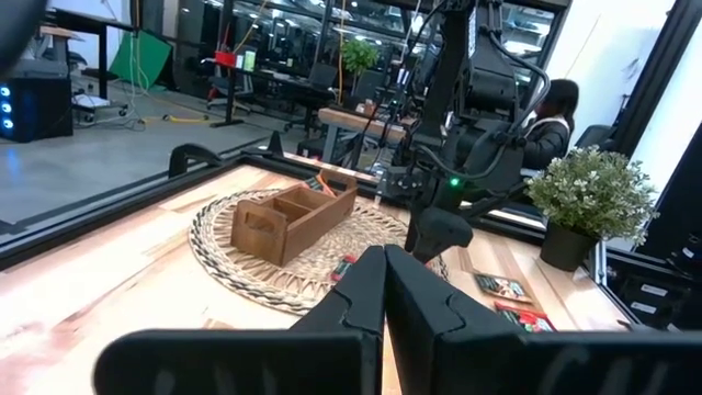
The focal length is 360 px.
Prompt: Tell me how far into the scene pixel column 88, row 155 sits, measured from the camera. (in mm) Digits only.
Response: 2779

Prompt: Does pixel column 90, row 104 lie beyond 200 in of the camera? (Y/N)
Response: N

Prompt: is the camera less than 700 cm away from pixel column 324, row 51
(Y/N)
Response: Y

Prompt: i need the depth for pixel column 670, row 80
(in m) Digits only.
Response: 0.614

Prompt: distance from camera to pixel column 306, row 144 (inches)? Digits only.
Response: 109.5

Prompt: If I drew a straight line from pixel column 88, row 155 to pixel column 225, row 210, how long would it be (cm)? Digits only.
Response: 294.9

